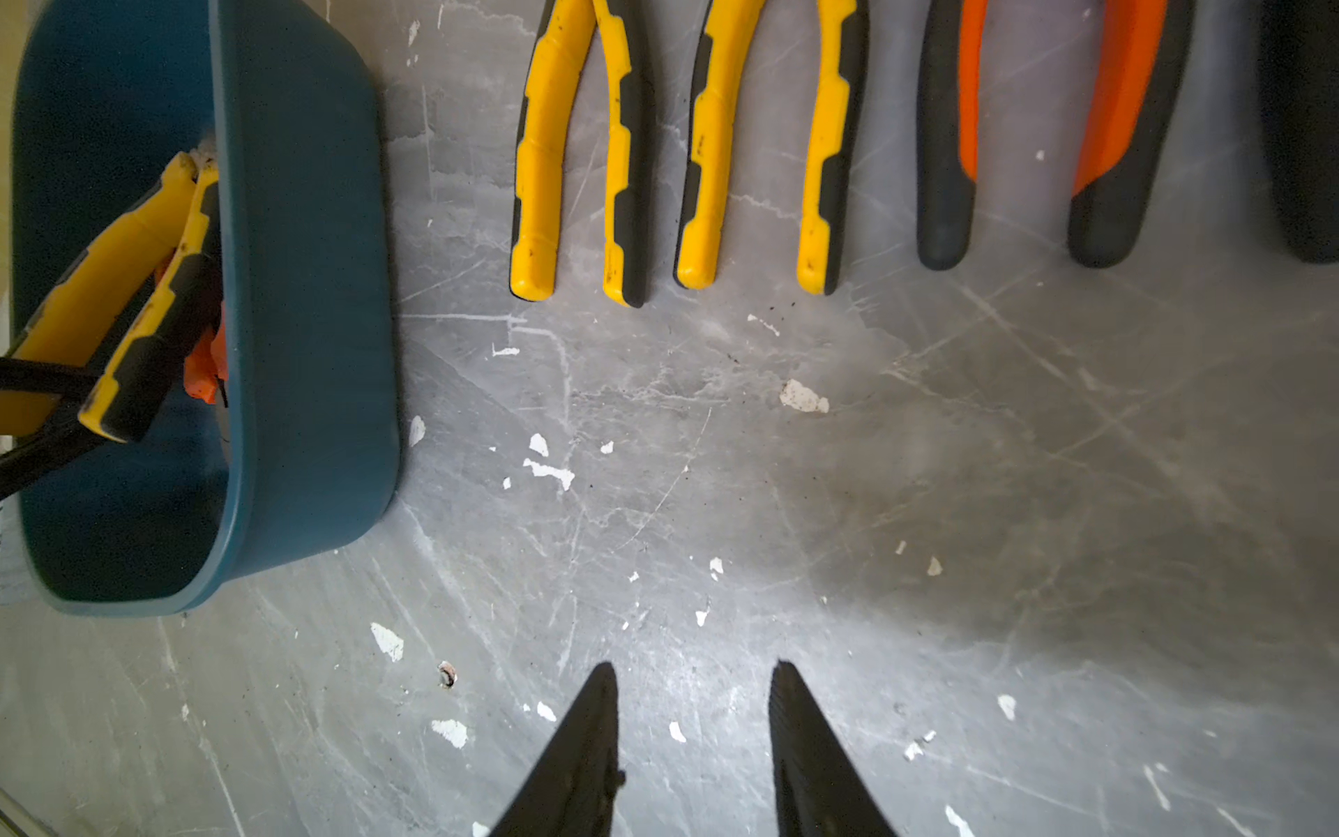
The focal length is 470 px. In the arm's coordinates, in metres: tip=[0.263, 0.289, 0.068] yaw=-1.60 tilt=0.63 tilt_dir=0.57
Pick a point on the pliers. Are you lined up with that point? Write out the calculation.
Pliers: at (1137, 74)
Going straight down, the gripper lands at: (756, 601)
Error right in the image ≈ 0.091 m
Error up in the image ≈ 0.125 m
Image right, in the arm's axes = (cos(yaw), sin(yaw)) = (cos(-1.60), sin(-1.60)) = (-0.029, -1.000)
Image up, in the arm's axes = (-sin(yaw), cos(yaw)) = (1.000, -0.029)
Move = error right × image right + error up × image up = 0.091 × (-0.029, -1.000) + 0.125 × (1.000, -0.029) = (0.122, -0.095) m
New position = tip + move = (0.263, 0.289) + (0.122, -0.095) = (0.385, 0.194) m
Distance to move = √(0.122² + (-0.095)²) = 0.155 m
Lined up (within 0.02 m)? 0.155 ≥ 0.02, so no
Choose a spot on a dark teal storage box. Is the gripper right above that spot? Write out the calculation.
Dark teal storage box: at (146, 524)
Going straight down, the gripper lands at: (756, 601)
Error right in the image ≈ -0.270 m
Error up in the image ≈ 0.010 m
Image right, in the arm's axes = (cos(yaw), sin(yaw)) = (cos(-1.60), sin(-1.60)) = (-0.029, -1.000)
Image up, in the arm's axes = (-sin(yaw), cos(yaw)) = (1.000, -0.029)
Move = error right × image right + error up × image up = -0.270 × (-0.029, -1.000) + 0.010 × (1.000, -0.029) = (0.018, 0.270) m
New position = tip + move = (0.263, 0.289) + (0.018, 0.270) = (0.281, 0.559) m
Distance to move = √(0.018² + 0.270²) = 0.271 m
Lined up (within 0.02 m)? 0.271 ≥ 0.02, so no
